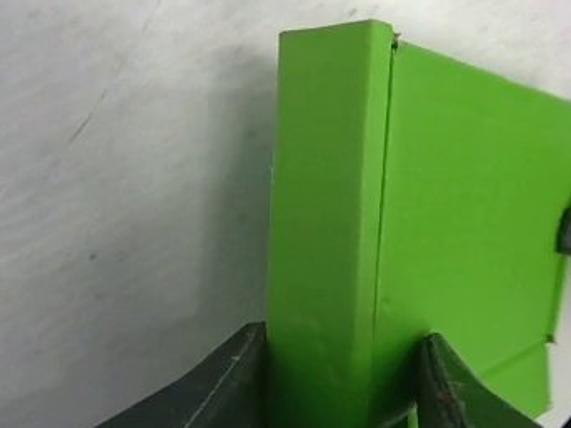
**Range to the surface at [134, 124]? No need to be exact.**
0.14m

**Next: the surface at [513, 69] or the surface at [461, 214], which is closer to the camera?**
the surface at [461, 214]

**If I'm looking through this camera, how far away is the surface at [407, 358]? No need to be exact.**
0.13m

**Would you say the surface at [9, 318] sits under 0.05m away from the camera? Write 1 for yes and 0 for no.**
0

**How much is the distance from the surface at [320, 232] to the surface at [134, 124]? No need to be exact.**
0.05m

